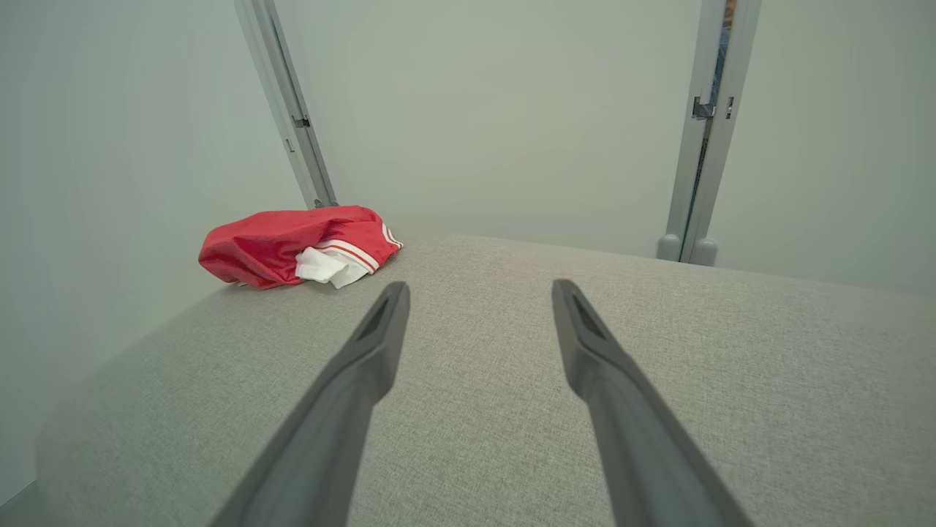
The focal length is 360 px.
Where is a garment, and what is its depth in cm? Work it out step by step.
Pixel: (251, 249)
Endpoints: (199, 255), (398, 242)
Apparent span = √((398 − 199)² + (255 − 242)²) = 199 px
Real span ≈ 25.7 cm
Depth = focal length × real span / apparent span = 360 × 25.7 / 199 = 46.5 cm
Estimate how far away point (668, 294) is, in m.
0.375
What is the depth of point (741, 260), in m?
0.701
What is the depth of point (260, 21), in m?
0.872
